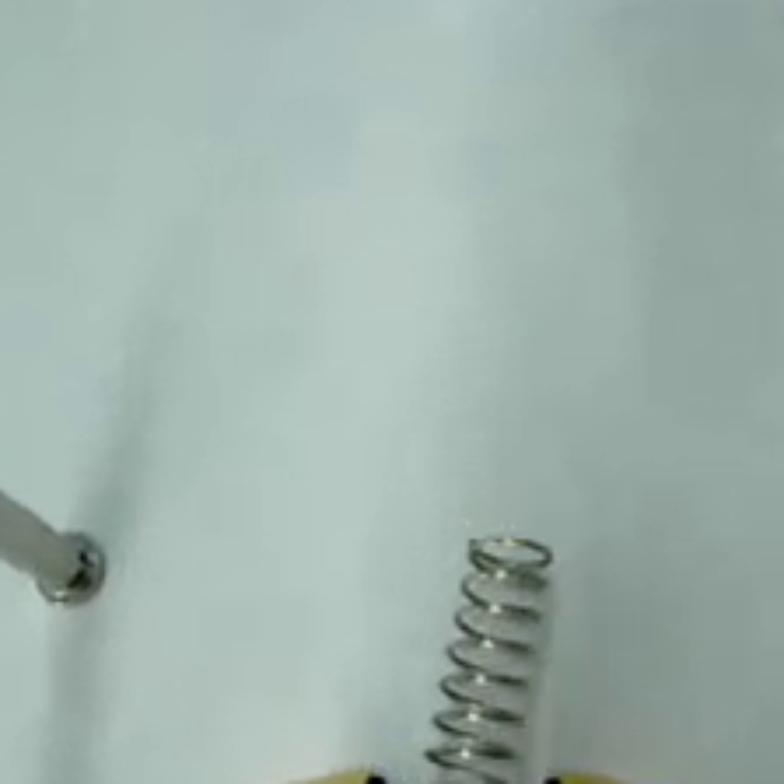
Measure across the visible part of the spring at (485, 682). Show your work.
Physical span ≈ 1.6 cm
Endpoints: (448, 674), (533, 693)
Apparent span = √((533 - 448)² + (693 - 674)²) = 87 px
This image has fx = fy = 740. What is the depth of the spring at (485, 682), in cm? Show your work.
Depth = focal length × physical span / apparent span = 740 × 1.6 / 87 = 13.6 cm
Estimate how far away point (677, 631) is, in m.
0.134
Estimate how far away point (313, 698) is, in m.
0.133
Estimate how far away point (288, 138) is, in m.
0.200
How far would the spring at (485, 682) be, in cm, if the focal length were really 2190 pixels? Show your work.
Depth = focal length × physical span / apparent span = 2190 × 1.6 / 87 = 40.3 cm
